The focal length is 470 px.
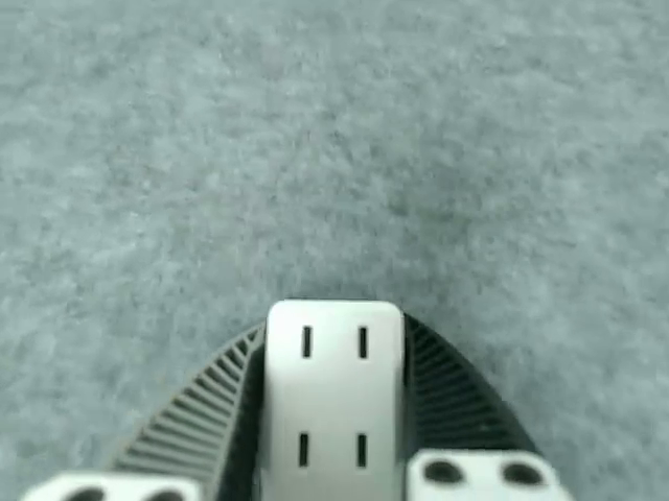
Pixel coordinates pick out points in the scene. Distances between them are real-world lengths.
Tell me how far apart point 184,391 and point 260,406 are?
0.059ft

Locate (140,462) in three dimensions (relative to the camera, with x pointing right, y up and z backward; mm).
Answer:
(-31, -36, -79)

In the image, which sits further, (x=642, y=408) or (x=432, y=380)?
(x=642, y=408)

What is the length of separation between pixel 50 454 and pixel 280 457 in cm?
6.3

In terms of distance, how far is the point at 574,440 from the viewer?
0.410 ft

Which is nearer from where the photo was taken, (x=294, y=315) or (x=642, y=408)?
(x=294, y=315)

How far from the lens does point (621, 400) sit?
129 mm

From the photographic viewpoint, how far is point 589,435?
0.412ft

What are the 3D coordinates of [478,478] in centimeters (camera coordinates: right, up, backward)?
(2.3, -3.4, -7.1)

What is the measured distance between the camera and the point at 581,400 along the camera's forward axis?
0.421 ft

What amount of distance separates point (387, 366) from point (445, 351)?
0.015 m

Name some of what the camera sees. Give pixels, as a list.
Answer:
- white outlet block (335,401)

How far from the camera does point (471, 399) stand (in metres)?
0.093

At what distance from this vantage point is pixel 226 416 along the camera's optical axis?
9.0cm

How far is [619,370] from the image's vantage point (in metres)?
0.131

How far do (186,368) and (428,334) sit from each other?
6.4cm

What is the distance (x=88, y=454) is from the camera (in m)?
0.120
